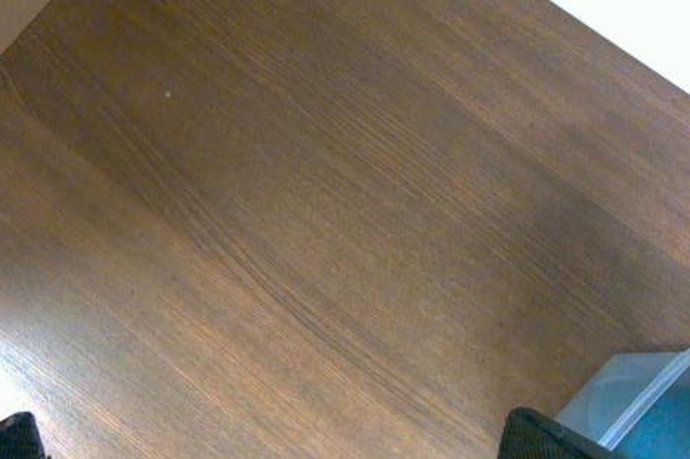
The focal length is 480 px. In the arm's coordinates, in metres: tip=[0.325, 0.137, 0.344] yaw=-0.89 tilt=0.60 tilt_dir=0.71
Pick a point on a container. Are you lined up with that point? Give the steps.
Container: pixel (684, 391)
Spot straight below the gripper: (285, 357)
Error right in the picture ~ 0.314 m
Error up in the picture ~ -0.021 m
Picture right, in the arm's axes = (cos(yaw), sin(yaw)) = (cos(-0.89), sin(-0.89)) = (0.629, -0.777)
Picture up, in the arm's axes = (-sin(yaw), cos(yaw)) = (0.777, 0.629)
Move = error right * picture right + error up * picture up = 0.314 * (0.629, -0.777) + (-0.021) * (0.777, 0.629) = (0.181, -0.257) m
Goal = tip + move = (0.325, 0.137) + (0.181, -0.257) = (0.506, -0.120) m
Distance to move = sqrt(0.181**2 + (-0.257)**2) = 0.314 m
Lined up (within 0.02 m)? 0.314 >= 0.02, so no
